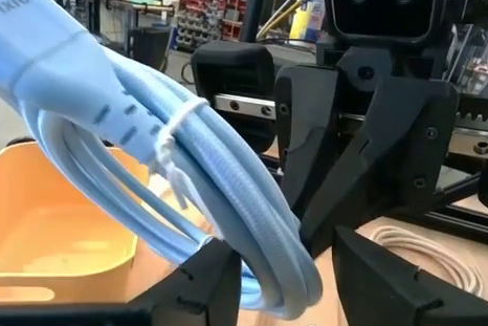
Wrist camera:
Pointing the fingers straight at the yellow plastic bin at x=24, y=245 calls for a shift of 24.3 cm to the left and 11.8 cm down.
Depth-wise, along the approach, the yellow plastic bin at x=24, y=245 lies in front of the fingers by 19.2 cm.
